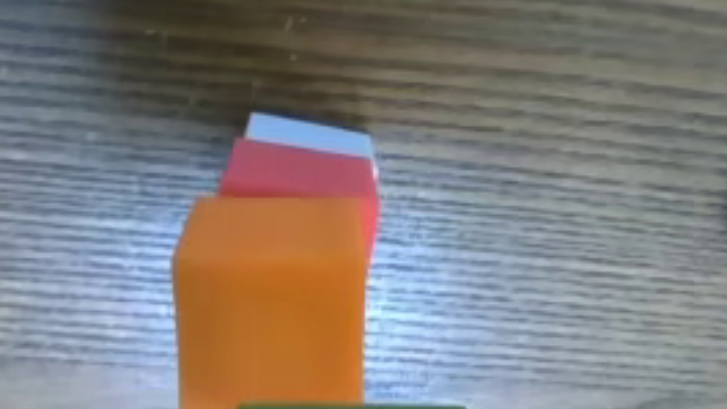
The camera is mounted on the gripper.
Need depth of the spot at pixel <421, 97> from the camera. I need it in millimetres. ~192 mm
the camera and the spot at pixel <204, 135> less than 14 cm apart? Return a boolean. false
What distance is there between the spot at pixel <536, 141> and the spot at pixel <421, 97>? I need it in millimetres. ~27 mm
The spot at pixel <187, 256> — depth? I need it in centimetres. ~12.2 cm
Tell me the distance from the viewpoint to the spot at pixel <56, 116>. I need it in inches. ~7.4 in
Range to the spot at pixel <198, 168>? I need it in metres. ~0.194 m
